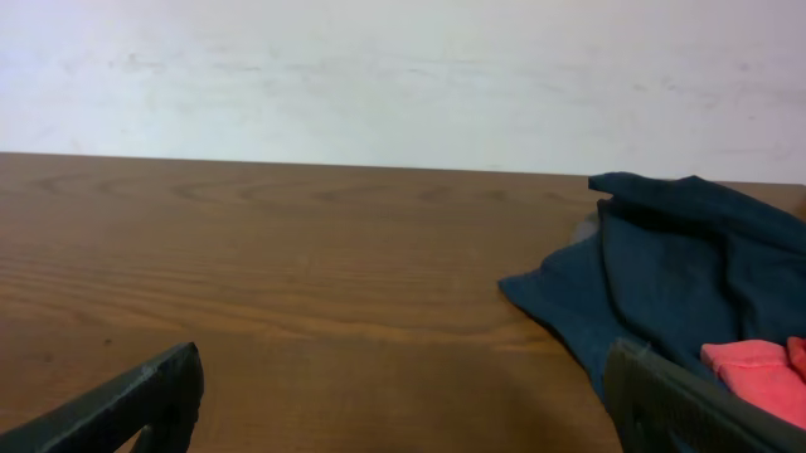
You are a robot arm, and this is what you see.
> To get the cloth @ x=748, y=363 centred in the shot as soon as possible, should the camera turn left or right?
right
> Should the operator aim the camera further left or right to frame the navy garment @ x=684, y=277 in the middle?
right
